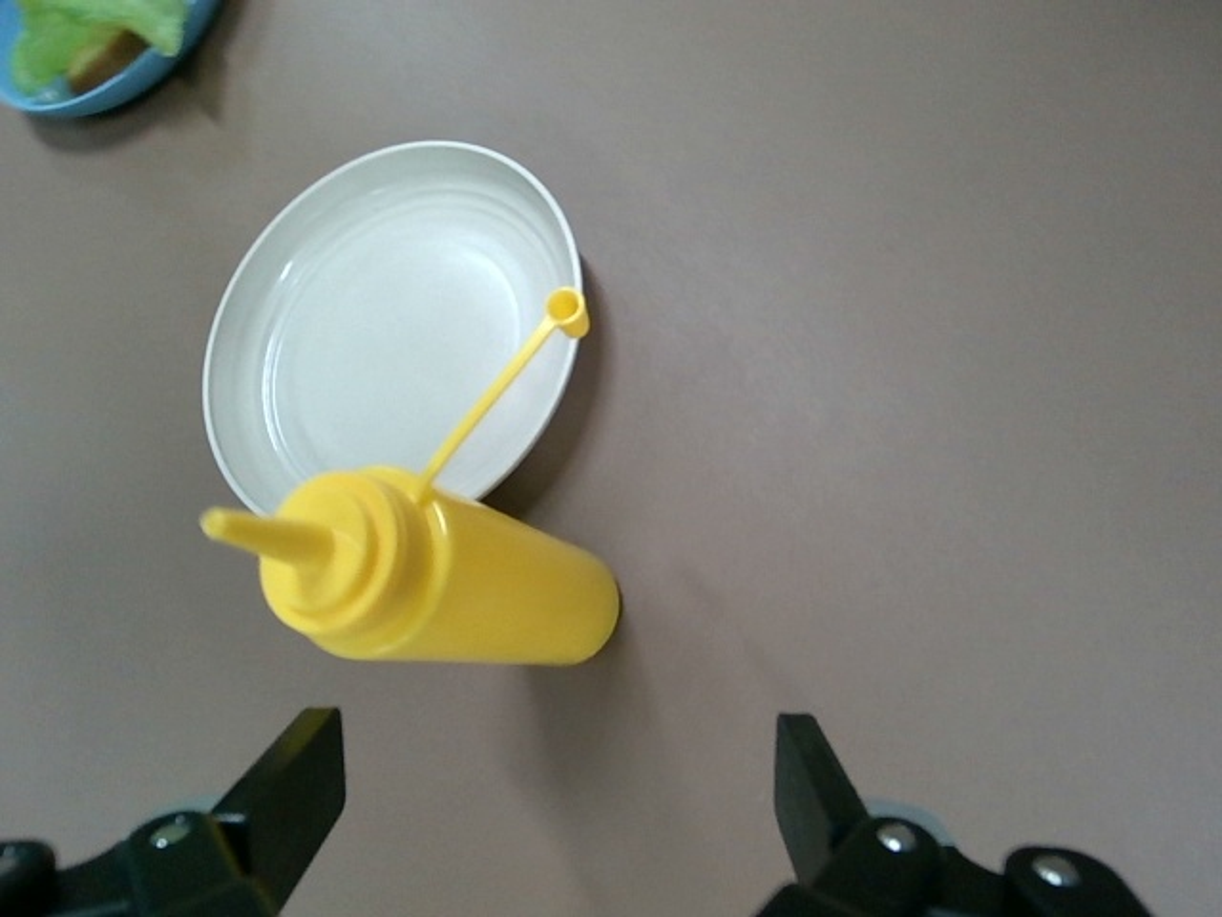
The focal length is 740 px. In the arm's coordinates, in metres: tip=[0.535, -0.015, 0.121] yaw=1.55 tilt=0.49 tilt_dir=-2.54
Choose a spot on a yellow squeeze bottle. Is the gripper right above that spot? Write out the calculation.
Yellow squeeze bottle: pixel (384, 564)
Where the gripper would land: (684, 704)
Error right in the picture ≈ -0.032 m
Error up in the picture ≈ 0.035 m
Picture right, in the arm's axes = (cos(yaw), sin(yaw)) = (cos(1.55), sin(1.55)) = (0.021, 1.000)
Picture up, in the arm's axes = (-sin(yaw), cos(yaw)) = (-1.000, 0.021)
Move = error right × picture right + error up × picture up = -0.032 × (0.021, 1.000) + 0.035 × (-1.000, 0.021) = (-0.036, -0.031) m
Target = tip + move = (0.535, -0.015) + (-0.036, -0.031) = (0.499, -0.046) m
Length of the move = √((-0.036)² + (-0.031)²) = 0.048 m
Lined up (within 0.02 m)? 0.048 ≥ 0.02, so no
